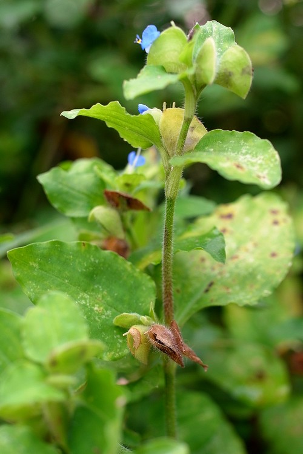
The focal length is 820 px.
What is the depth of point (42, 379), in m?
0.182
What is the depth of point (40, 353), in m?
0.182
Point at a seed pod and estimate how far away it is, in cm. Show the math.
Position in the image: (172, 343)
Edge pixels: (150, 327), (206, 370)
Apparent size = sqrt((206 - 150)**2 + (370 - 327)**2) = 71 px
Actual size ~ 2.0 cm
Distance = focal length * actual size / apparent size = 820 * 2.0 / 71 = 23.1 cm
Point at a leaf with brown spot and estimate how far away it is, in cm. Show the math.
Position in the image: (240, 247)
Edge pixels: (175, 312), (286, 210)
Apparent size = sqrt((286 - 175)**2 + (312 - 210)**2) = 151 px
Actual size ~ 5.1 cm
Distance = focal length * actual size / apparent size = 820 * 5.1 / 151 = 27.7 cm
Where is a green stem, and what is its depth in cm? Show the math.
Position in the image: (169, 254)
Edge pixels: (169, 436), (186, 80)
Apparent size = sqrt((186 - 169)**2 + (436 - 80)**2) = 356 px
Actual size ~ 10.3 cm
Distance = focal length * actual size / apparent size = 820 * 10.3 / 356 = 23.7 cm
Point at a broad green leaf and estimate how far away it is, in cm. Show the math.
Position in the image: (86, 284)
Edge pixels: (13, 249), (147, 313)
Apparent size = sqrt((147 - 13)**2 + (313 - 249)**2) = 148 px
Actual size ~ 4.3 cm
Distance = focal length * actual size / apparent size = 820 * 4.3 / 148 = 23.8 cm
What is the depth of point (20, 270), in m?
0.235
